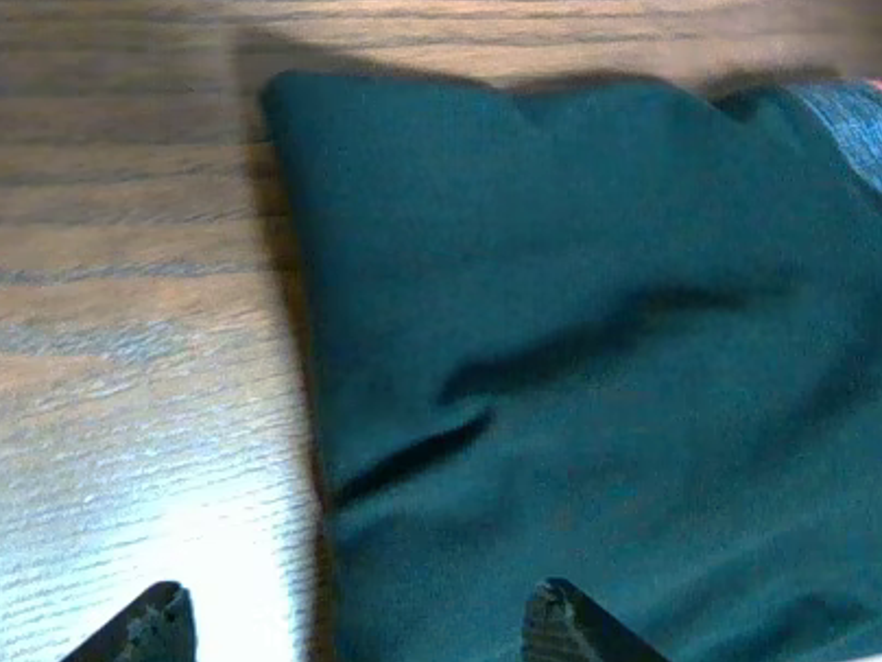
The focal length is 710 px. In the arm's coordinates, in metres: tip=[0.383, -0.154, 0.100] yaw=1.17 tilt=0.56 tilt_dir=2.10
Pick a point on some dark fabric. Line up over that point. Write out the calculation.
Dark fabric: pixel (656, 339)
Where the gripper would land: (222, 478)
Gap right in the picture ≈ 0.133 m
Gap up in the picture ≈ 0.041 m
Picture right, in the arm's axes = (cos(yaw), sin(yaw)) = (cos(1.17), sin(1.17)) = (0.390, 0.921)
Picture up, in the arm's axes = (-sin(yaw), cos(yaw)) = (-0.921, 0.390)
Move = gap right × picture right + gap up × picture up = 0.133 × (0.390, 0.921) + 0.041 × (-0.921, 0.390) = (0.014, 0.138) m
New position = tip + move = (0.383, -0.154) + (0.014, 0.138) = (0.397, -0.016) m
Distance to move = √(0.014² + 0.138²) = 0.139 m
Lined up before the move (within 0.02 m)? 0.139 ≥ 0.02, so no
